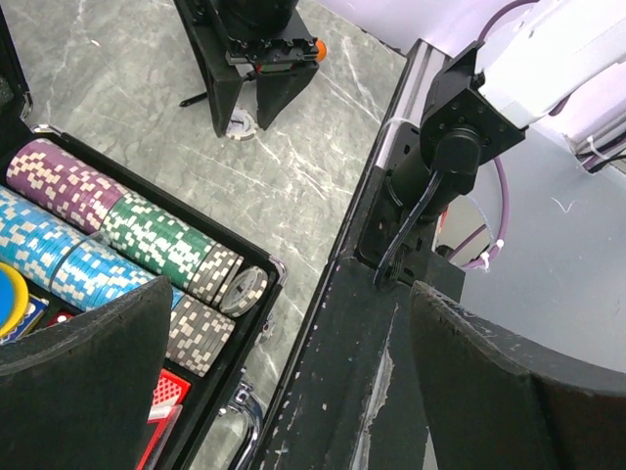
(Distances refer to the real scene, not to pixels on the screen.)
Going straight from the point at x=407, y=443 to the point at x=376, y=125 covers 32.5cm.
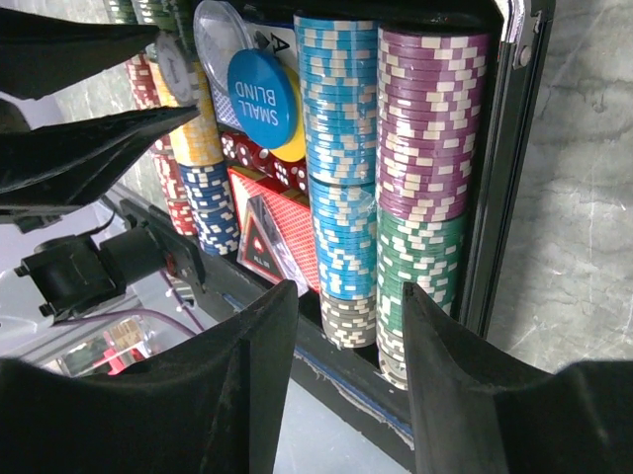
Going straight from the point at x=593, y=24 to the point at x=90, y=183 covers 23.4cm.
